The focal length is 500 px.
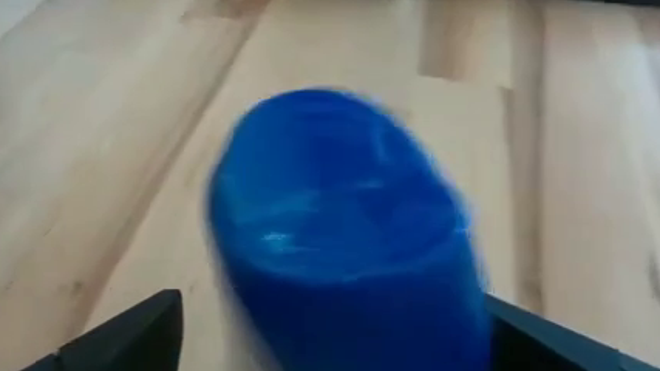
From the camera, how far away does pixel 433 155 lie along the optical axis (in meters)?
0.221

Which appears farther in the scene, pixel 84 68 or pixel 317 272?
pixel 84 68

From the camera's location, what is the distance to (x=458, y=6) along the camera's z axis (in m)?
0.314

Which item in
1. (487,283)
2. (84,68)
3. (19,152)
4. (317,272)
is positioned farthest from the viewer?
(84,68)

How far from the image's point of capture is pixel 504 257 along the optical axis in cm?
18.4

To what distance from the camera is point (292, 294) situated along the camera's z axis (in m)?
0.069

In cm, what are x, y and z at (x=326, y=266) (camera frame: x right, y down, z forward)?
(-0.1, 1.1, 7.0)

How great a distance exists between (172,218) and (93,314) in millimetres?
47

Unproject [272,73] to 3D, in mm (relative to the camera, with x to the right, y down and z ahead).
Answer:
(-30, -57, 258)

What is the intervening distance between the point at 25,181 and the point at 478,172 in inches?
7.42

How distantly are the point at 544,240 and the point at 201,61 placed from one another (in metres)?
0.185

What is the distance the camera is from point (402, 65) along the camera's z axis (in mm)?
267

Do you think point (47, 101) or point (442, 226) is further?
point (47, 101)

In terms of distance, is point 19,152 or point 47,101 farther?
point 47,101

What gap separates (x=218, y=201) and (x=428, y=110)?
0.181 metres

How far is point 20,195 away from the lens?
7.53 inches

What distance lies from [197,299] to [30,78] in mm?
168

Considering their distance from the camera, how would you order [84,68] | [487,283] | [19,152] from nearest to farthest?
1. [487,283]
2. [19,152]
3. [84,68]

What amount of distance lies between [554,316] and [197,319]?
0.117m

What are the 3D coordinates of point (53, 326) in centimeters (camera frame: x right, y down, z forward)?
(-9.1, 4.6, 15.3)

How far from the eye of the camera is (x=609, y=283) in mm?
179

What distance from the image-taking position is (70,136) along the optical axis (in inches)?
8.56

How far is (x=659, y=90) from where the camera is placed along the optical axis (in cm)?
26.2
